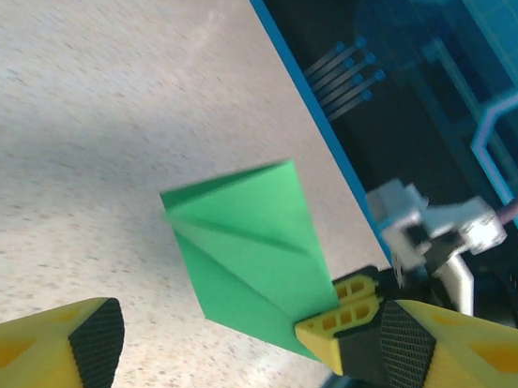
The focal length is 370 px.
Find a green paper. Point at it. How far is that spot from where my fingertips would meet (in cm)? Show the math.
Where the fingertips would meet: at (251, 317), depth: about 9.3 cm
Green paper: at (241, 225), depth: about 21.8 cm
Ahead = object depth - fingertip depth = 21.8 - 9.3 = 12.5 cm
Right of the fingertips: about -0.4 cm
Down from the fingertips: about -0.9 cm
Total distance = sqrt(ahead^2 + right^2 + down^2) = sqrt(12.5^2 + (-0.4)^2 + (-0.9)^2) = 12.5 cm
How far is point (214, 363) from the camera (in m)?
0.367
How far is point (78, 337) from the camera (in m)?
0.071
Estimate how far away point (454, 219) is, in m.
0.187
